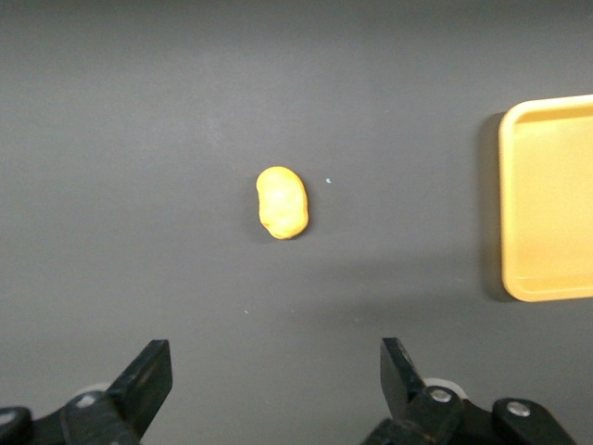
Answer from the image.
Could you tell me how far apart pixel (208, 170) and pixel (366, 24) really are (mm)? Roughly is fine.
286
Could you tell me how far apart pixel (344, 30) and pixel (112, 304) really are (mm)? Roughly is fine.
502
Could you tell me how far apart pixel (565, 263) and pixel (200, 90) really are (mm)? Roughly is fine.
560
